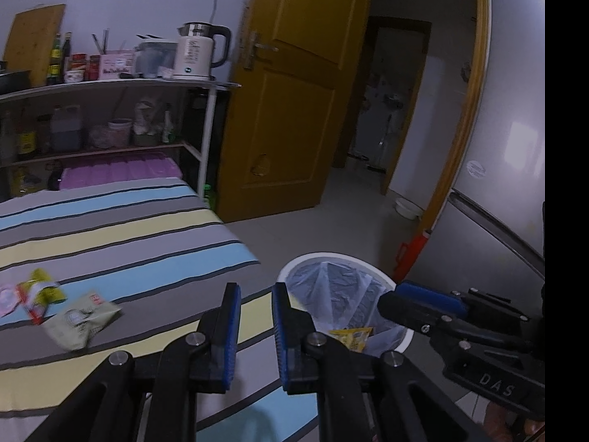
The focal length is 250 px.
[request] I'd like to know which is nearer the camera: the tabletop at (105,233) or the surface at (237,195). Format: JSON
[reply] {"estimate": "tabletop at (105,233)"}
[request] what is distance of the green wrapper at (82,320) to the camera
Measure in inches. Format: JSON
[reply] {"estimate_in": 6.8}
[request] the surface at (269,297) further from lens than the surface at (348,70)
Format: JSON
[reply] {"estimate": false}
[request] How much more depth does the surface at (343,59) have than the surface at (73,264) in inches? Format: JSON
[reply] {"estimate_in": 38.7}
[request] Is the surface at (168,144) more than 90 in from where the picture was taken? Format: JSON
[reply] {"estimate": false}
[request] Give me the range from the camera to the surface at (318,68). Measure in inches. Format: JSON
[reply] {"estimate_in": 45.9}
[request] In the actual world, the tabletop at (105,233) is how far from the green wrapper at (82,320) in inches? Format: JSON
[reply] {"estimate_in": 6.6}
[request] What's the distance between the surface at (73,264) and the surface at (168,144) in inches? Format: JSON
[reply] {"estimate_in": 39.9}
